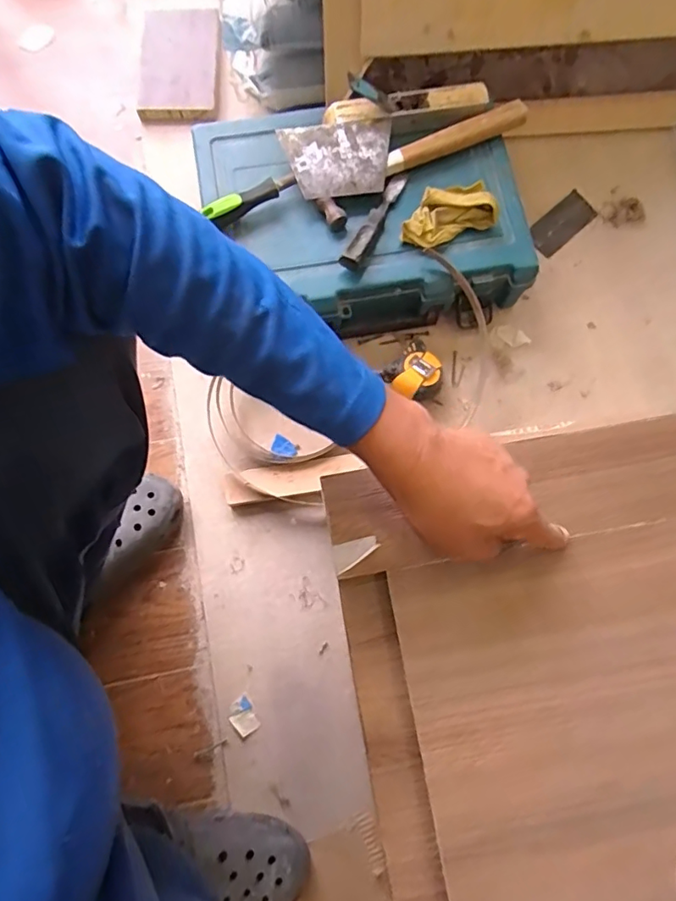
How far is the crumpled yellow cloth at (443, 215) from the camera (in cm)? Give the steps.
Opposite edges: (400, 237), (497, 202)
True span ≈ 12.9 cm
Span in the image = √((497 − 400)² + (237 − 202)²) = 103 px
Focal length ≈ 520 px
Depth = focal length × true span ÷ span in the image = 520 × 12.9 ÷ 103 = 65.1 cm
